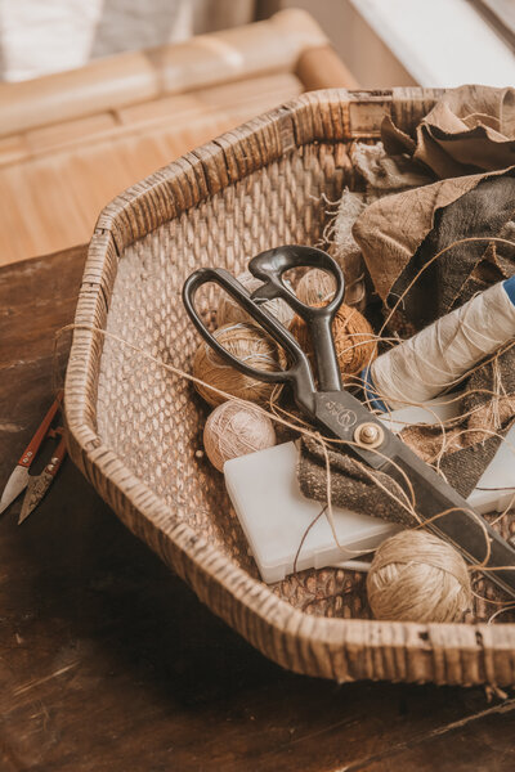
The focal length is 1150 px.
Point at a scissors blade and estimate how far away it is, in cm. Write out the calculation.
Position in the image: (35, 493)
Edges: (18, 524), (46, 471)
Apparent size = √((46 - 18)² + (524 - 471)²) = 60 px
Actual size ≈ 3.5 cm
Distance from the camera = focal length × actual size / apparent size = 1150 × 3.5 / 60 = 67.1 cm
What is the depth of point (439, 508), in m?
0.589
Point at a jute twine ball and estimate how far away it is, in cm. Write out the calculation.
Position in the image: (419, 579)
Edges: (370, 569), (471, 593)
Apparent size = √((471 - 370)² + (593 - 569)²) = 104 px
Actual size ≈ 5.2 cm
Distance from the camera = focal length × actual size / apparent size = 1150 × 5.2 / 104 = 57.5 cm
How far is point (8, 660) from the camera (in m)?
0.603
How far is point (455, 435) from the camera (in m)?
0.635
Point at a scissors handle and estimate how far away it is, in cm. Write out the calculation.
Position in the image: (263, 321)
Edges: (191, 274), (313, 395)
Apparent size = √((313 - 191)² + (395 - 274)²) = 172 px
Actual size ≈ 9.6 cm
Distance from the camera = focal length × actual size / apparent size = 1150 × 9.6 / 172 = 64.2 cm
